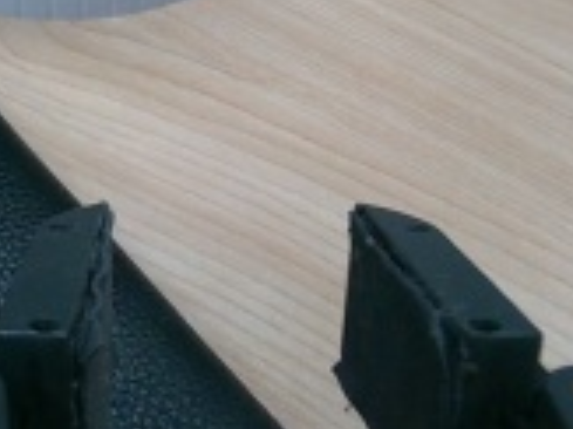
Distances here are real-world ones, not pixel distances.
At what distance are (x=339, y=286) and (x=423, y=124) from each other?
0.241 feet

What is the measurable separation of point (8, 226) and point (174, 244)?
0.045 metres

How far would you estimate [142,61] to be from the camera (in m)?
0.239

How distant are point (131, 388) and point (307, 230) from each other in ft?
0.253

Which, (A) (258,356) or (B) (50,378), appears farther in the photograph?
(A) (258,356)

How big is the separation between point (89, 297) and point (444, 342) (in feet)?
0.121

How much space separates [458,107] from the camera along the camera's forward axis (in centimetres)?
25.7

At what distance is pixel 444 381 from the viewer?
0.078 m

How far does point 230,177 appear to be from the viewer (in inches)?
8.41

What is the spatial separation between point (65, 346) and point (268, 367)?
4.34 inches

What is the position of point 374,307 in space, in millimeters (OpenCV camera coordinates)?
(10, 12, 97)

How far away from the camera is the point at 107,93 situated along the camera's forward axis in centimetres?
22.6

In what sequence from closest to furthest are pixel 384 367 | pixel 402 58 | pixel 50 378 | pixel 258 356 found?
pixel 50 378 < pixel 384 367 < pixel 258 356 < pixel 402 58

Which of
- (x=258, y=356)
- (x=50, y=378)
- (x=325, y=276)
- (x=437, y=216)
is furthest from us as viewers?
(x=437, y=216)

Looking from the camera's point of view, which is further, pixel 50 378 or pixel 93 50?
pixel 93 50

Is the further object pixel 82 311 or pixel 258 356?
pixel 258 356

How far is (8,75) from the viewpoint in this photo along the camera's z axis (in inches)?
8.72

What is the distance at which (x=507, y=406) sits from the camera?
3.06 inches

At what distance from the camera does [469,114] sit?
255mm

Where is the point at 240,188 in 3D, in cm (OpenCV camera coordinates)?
(-1.3, -0.7, 21.2)

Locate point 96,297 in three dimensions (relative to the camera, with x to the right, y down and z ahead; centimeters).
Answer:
(-2.1, 0.9, 8.4)

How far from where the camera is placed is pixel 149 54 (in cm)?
24.2

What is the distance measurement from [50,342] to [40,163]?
11.9cm
